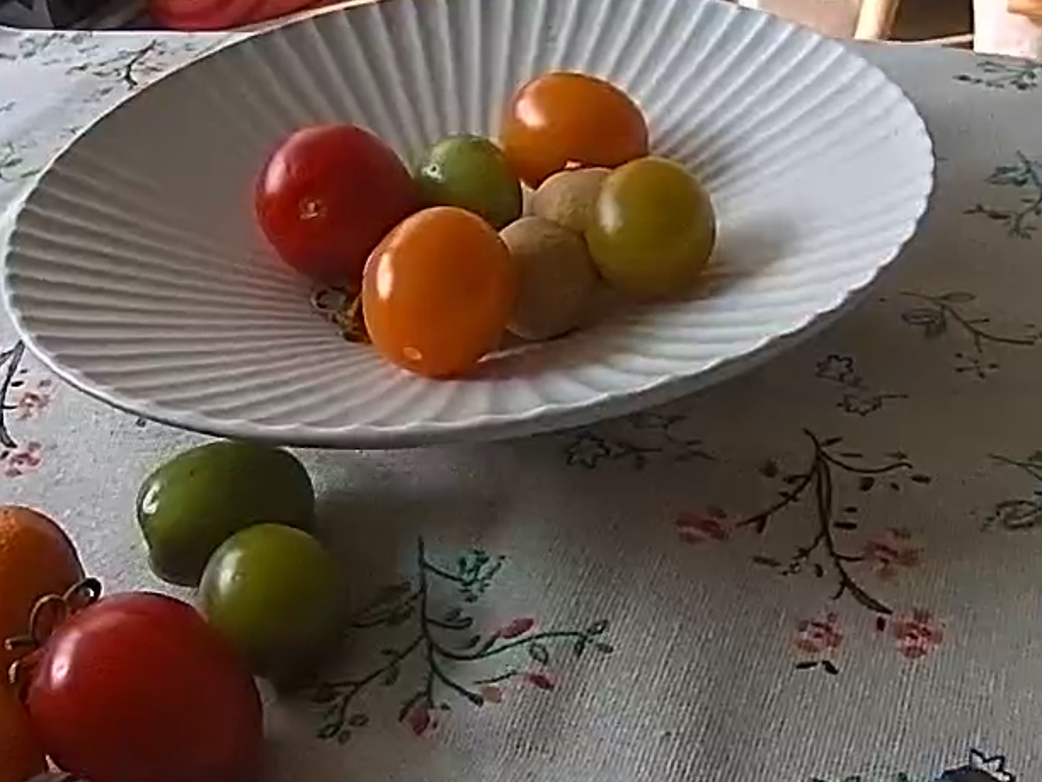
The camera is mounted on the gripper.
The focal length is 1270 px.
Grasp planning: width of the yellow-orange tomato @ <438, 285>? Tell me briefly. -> Best guess: 1.2 inches.
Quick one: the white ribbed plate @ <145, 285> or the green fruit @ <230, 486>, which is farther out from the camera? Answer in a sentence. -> I'd go with the white ribbed plate.
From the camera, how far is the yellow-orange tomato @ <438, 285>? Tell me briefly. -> 9.3 inches.
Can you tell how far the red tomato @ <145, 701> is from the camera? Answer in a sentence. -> It's roughly 7.2 inches from the lens.
